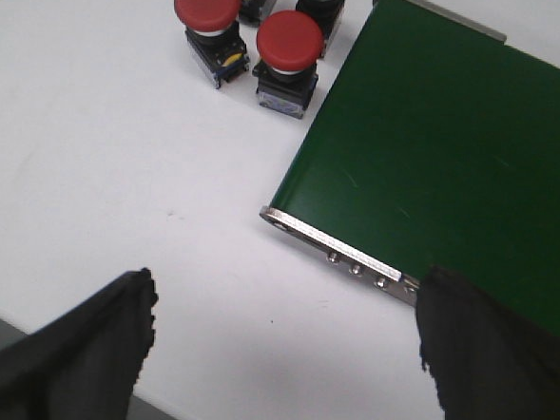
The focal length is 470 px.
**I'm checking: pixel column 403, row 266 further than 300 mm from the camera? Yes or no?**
No.

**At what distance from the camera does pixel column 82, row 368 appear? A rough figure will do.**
83 mm.

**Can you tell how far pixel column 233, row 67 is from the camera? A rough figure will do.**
316 mm.

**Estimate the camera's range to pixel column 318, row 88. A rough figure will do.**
337 mm.

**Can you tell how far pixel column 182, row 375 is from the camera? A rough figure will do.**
297 mm.

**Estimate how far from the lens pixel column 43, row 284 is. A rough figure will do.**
308 mm.

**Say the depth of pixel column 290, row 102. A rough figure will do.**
310 mm.

